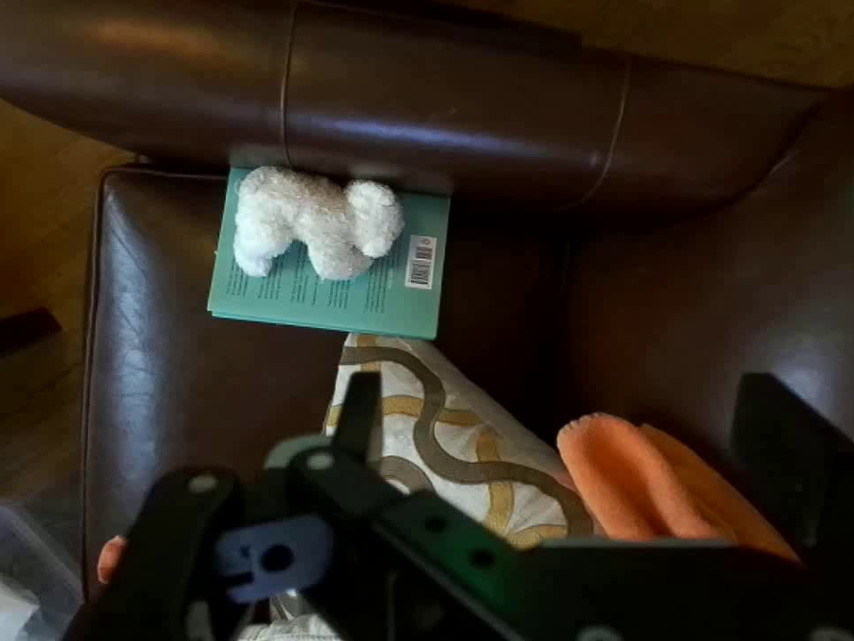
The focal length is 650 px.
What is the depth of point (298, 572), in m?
0.12
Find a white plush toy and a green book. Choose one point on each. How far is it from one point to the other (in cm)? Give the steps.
White plush toy: at (348, 223), depth ≈ 65.9 cm
Green book: at (379, 304), depth ≈ 70.0 cm
Difference in the image plane ≈ 8.4 cm
Depth difference = 70.0 − 65.9 = 4.1 cm
Total distance = √(difference in the image plane² + depth difference²) = √(8.4² + 4.1²) = 9.3 cm
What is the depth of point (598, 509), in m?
0.52
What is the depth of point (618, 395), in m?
0.66
